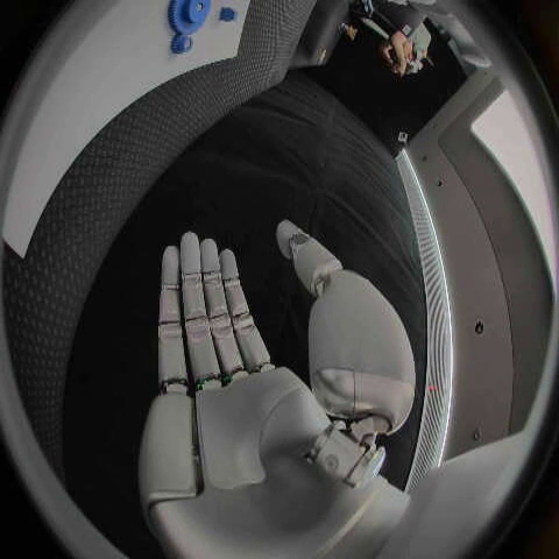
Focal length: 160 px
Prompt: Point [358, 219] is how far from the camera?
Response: 84.5 centimetres

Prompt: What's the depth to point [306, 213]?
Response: 71.0 centimetres

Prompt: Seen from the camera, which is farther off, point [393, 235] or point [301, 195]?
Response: point [393, 235]

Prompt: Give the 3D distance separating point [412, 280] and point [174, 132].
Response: 143.5 centimetres

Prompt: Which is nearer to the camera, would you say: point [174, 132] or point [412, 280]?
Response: point [174, 132]

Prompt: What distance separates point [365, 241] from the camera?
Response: 80.6 centimetres

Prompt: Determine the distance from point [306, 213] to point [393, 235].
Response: 78.3 centimetres

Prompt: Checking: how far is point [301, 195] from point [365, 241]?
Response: 42.6 centimetres

